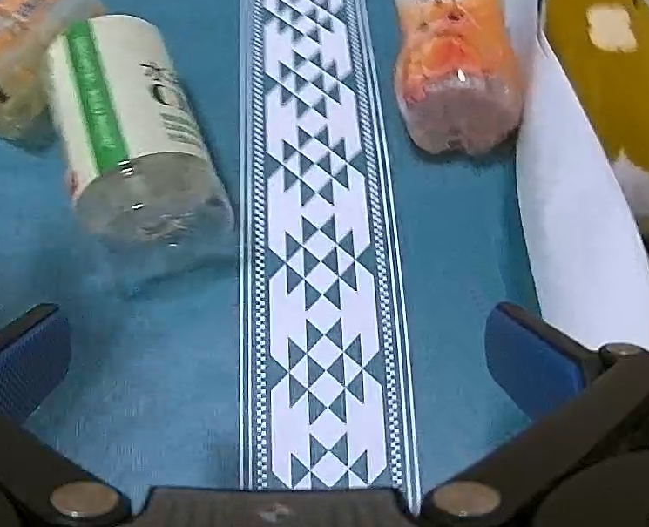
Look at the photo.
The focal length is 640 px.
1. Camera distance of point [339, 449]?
254 mm
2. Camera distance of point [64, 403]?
257 mm
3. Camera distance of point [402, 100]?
282 mm
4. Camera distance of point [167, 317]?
274 mm
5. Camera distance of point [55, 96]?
258 mm
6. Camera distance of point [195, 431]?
255 mm
